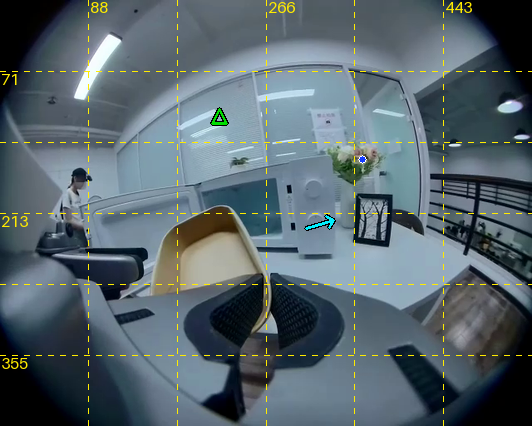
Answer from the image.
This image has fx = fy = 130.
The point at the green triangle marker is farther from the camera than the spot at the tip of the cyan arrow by 3.0 feet.
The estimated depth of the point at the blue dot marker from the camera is 1.1 feet.
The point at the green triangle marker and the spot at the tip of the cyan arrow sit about 5.4 feet from each other.
